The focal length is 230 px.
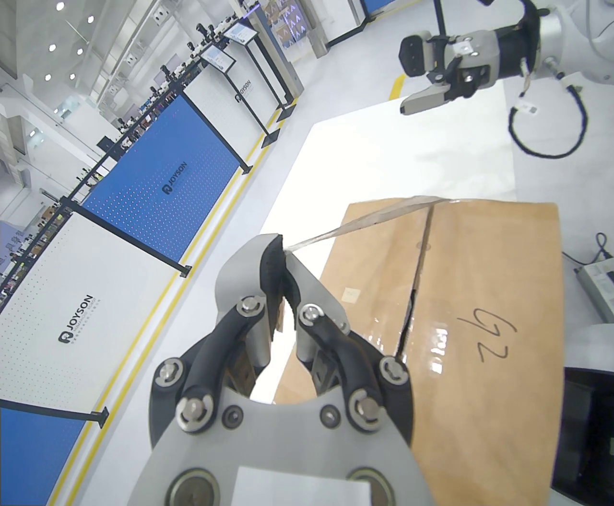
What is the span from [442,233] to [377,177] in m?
0.38

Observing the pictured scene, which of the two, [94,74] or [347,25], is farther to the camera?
[94,74]

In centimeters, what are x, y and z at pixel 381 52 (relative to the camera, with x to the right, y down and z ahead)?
(112.3, -251.6, 268.9)

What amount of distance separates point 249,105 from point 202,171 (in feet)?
3.54

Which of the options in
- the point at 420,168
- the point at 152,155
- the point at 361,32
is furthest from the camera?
the point at 361,32

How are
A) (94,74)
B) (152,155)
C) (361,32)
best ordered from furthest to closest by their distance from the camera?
(94,74) → (361,32) → (152,155)

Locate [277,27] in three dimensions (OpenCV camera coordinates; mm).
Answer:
(-225, -3814, 3613)

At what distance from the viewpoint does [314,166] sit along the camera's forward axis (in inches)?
29.74

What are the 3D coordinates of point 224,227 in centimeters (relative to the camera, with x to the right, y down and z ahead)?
(-70.9, -29.7, 246.9)

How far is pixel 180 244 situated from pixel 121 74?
15.503 feet

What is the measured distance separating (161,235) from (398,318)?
2.43 m

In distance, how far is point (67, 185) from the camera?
419.0 centimetres

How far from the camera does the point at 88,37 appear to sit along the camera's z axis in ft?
13.45

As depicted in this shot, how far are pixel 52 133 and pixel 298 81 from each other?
4637mm

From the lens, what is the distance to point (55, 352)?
1.65 meters

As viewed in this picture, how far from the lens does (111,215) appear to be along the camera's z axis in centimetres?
187.9

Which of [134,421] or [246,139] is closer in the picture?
[134,421]

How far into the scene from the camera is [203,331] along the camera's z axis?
5.924ft

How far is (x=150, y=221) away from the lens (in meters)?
2.13

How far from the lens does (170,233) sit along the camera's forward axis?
90.03 inches

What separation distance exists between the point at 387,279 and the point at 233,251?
78.74 inches

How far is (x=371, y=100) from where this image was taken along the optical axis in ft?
7.29

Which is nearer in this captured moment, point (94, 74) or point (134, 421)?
point (134, 421)
